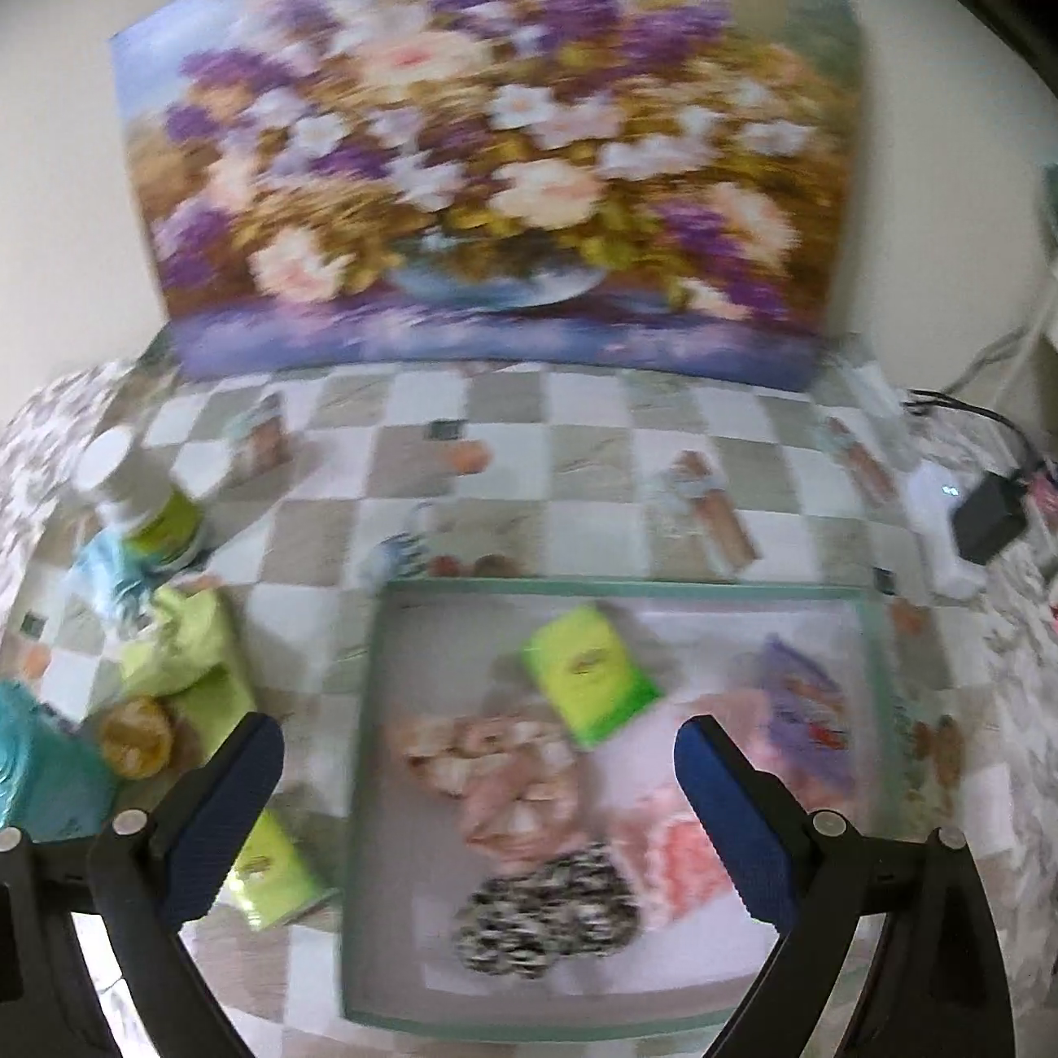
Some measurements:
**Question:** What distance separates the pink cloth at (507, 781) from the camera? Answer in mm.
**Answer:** 214

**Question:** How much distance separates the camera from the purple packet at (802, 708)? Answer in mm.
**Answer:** 193

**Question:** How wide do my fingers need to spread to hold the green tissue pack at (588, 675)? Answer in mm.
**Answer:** 48

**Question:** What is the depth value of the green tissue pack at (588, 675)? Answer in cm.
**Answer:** 23.5

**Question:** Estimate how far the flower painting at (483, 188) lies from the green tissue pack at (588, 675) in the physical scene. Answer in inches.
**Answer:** 13.1

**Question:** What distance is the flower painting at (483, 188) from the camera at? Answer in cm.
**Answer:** 28.2

